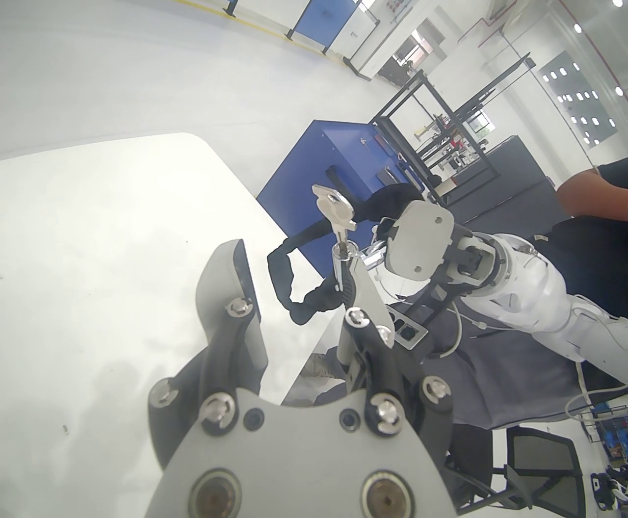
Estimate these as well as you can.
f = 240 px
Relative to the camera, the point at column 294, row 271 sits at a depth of 0.58 metres.
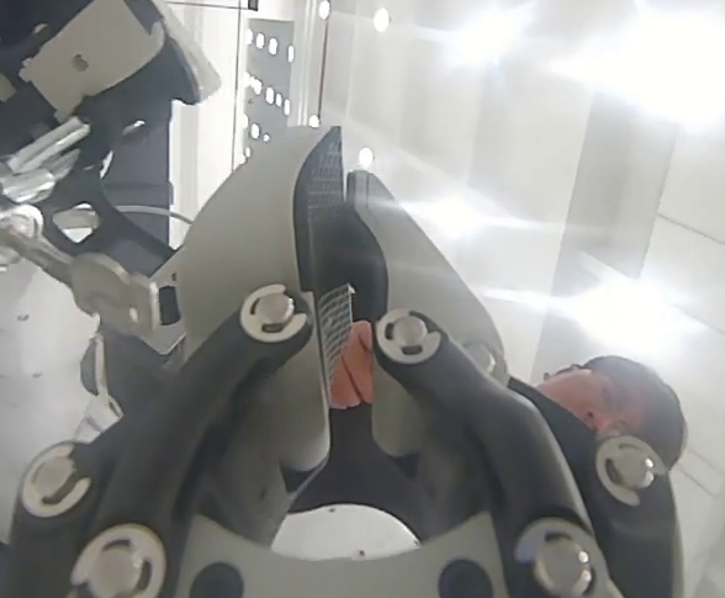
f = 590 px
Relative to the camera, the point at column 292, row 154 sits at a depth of 0.12 metres.
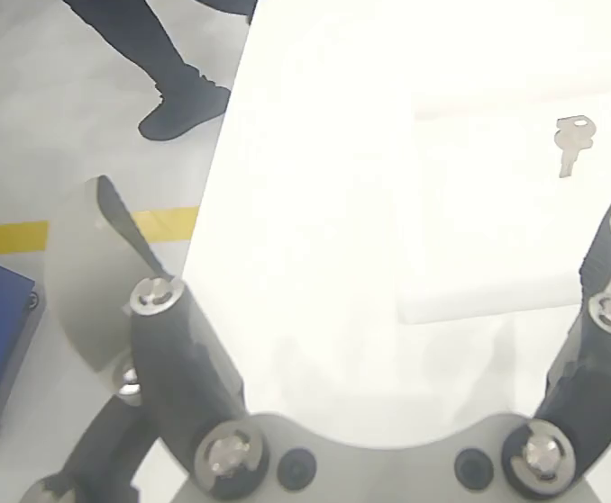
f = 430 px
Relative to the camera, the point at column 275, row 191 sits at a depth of 0.33 metres.
